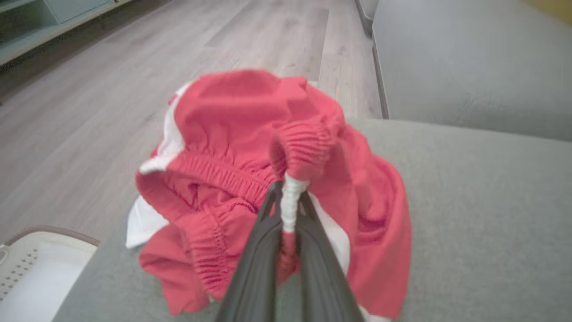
The bunched garment at x=232, y=133 appears at a camera distance of 15.7 cm.
Given the spot at pixel x=86, y=184 and the wooden floor at x=133, y=67, the farther one from the lens is the wooden floor at x=133, y=67.
Of the spot at pixel x=226, y=22 and the spot at pixel x=446, y=23, nearest the camera position is the spot at pixel x=446, y=23.
From the lens, the spot at pixel x=210, y=197 is about 15.1 cm away.
The spot at pixel x=295, y=116 appears at a camera distance of 17.4 cm.
The camera sees the spot at pixel x=79, y=192 at a depth of 66.4 cm.
The camera depth at the spot at pixel x=483, y=270 is 16.0 cm.
The straight-line distance between the bunched garment at x=232, y=133 and the wooden floor at x=133, y=67 is 140.2 cm.
